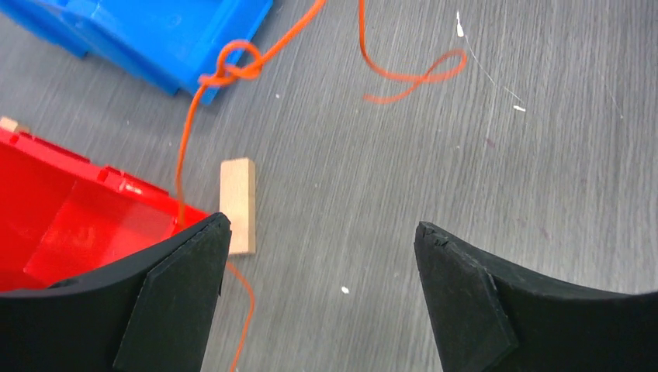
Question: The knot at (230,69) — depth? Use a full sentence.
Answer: Seen from the camera, the knot at (230,69) lies at a depth of 28.4 centimetres.

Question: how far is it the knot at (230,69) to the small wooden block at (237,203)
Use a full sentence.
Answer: Taking depth into account, the knot at (230,69) and the small wooden block at (237,203) are 11.6 centimetres apart.

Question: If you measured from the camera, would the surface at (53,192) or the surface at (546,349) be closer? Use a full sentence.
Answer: Of the two, the surface at (53,192) and the surface at (546,349), the one nearest the camera is the surface at (546,349).

